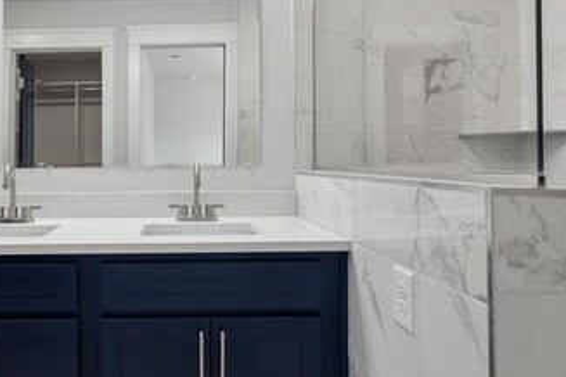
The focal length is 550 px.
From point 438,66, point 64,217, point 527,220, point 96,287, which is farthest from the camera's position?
point 64,217

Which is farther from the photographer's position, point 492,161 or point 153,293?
point 153,293

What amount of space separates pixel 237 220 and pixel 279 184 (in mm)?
243

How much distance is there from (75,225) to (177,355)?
65cm

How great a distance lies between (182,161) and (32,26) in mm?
794

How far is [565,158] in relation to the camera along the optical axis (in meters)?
1.61

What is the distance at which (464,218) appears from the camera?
995mm

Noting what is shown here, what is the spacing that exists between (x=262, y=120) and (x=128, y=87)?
0.54 m

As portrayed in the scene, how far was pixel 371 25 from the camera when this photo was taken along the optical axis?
4.91ft

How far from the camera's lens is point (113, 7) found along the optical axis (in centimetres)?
205

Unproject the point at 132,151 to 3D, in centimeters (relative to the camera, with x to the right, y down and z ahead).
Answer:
(-59, -15, 211)

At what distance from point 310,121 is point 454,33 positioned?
3.65 feet

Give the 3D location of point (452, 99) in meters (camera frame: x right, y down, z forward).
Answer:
(0.32, -0.17, 1.13)

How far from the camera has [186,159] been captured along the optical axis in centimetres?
214

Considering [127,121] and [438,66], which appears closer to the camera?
[438,66]

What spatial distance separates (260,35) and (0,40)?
1.02 m

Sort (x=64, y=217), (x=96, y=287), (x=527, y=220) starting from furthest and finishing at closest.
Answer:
(x=64, y=217) → (x=96, y=287) → (x=527, y=220)

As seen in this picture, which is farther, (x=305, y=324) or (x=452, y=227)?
(x=305, y=324)

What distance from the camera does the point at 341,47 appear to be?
176 cm

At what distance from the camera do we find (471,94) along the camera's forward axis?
108cm

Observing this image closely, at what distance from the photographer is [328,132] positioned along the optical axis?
1.97 meters

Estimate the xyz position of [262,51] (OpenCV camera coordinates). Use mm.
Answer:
(-89, -544, 2178)

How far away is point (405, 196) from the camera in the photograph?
1237 millimetres
